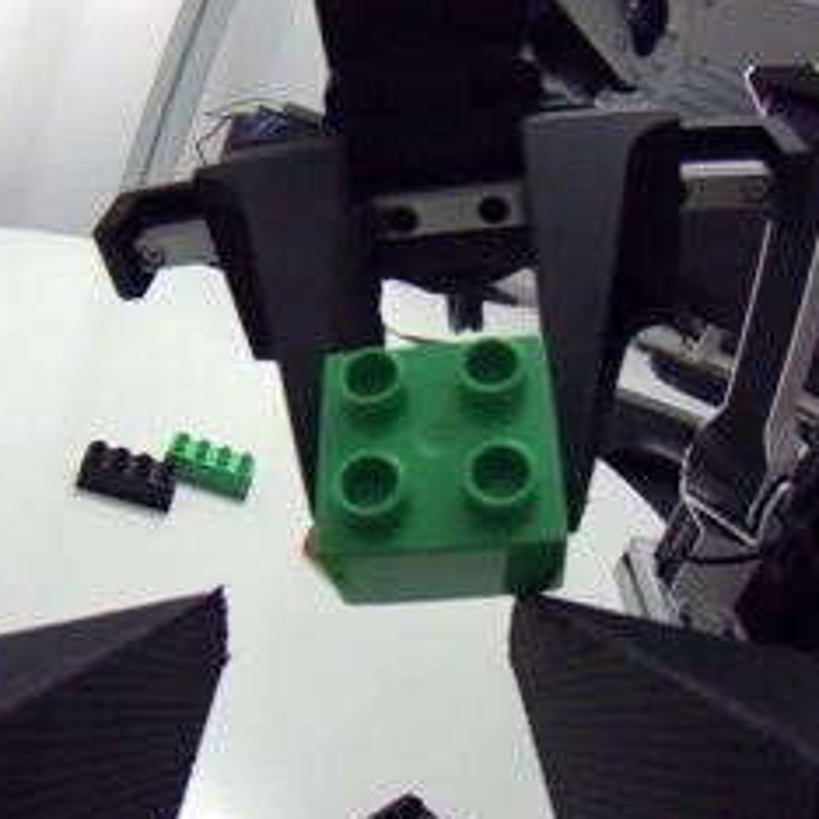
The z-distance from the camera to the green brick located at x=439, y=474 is 99 millimeters.
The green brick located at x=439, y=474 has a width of 30 millimeters.
